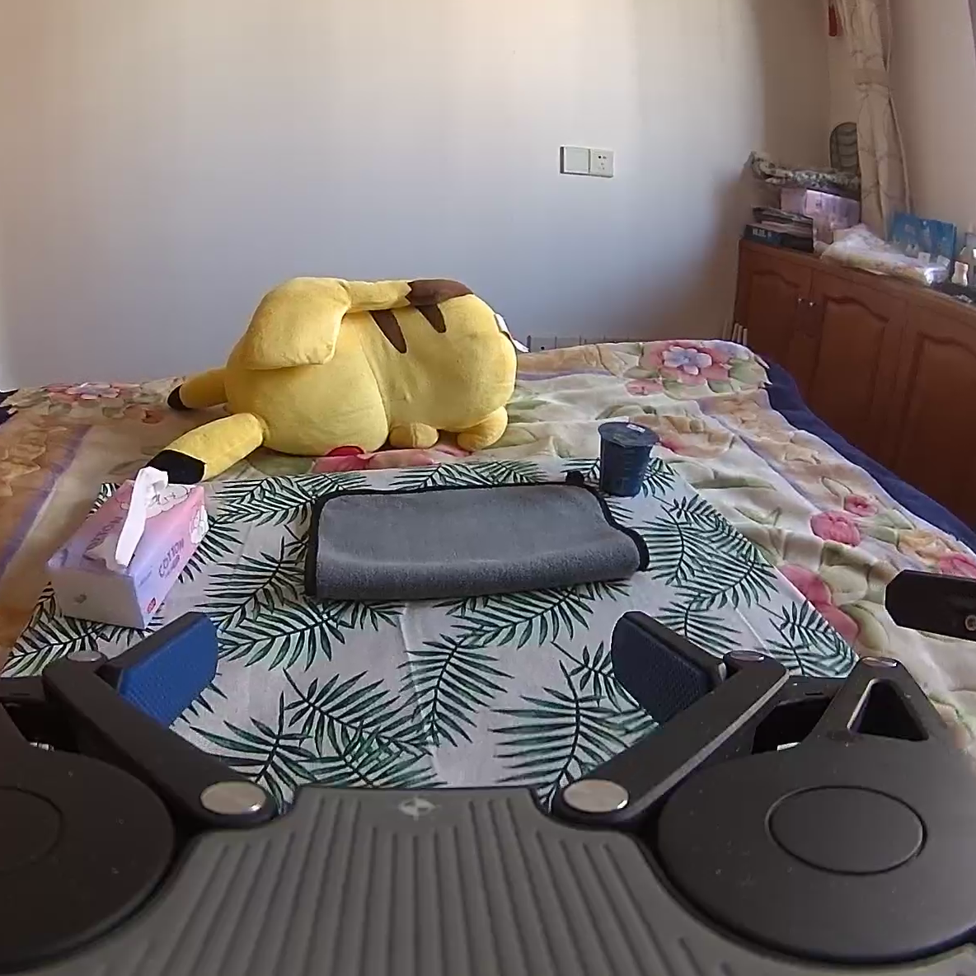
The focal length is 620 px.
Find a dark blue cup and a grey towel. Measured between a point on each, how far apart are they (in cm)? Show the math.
Dark blue cup: pixel (624, 462), depth ≈ 62.8 cm
Grey towel: pixel (471, 540), depth ≈ 54.6 cm
Difference across the image ≈ 18.5 cm
Depth difference = 62.8 - 54.6 = 8.2 cm
Distance = sqrt(difference across the image^2 + depth difference^2) = sqrt(18.5^2 + 8.2^2) = 20.2 cm
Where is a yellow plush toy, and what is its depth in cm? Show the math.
Pixel: (373, 375)
Edge pixels: (326, 277), (344, 454)
Size in pixels = sqrt((344 - 326)^2 + (454 - 277)^2) = 178 px
Real size ≈ 22.7 cm
Distance = focal length * real size / size in pixels = 620 * 22.7 / 178 = 79.1 cm
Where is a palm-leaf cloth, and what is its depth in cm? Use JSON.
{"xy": [414, 696], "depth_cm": 39.2}
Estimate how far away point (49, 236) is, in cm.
148.3
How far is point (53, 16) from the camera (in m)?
1.161
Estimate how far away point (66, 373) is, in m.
1.685
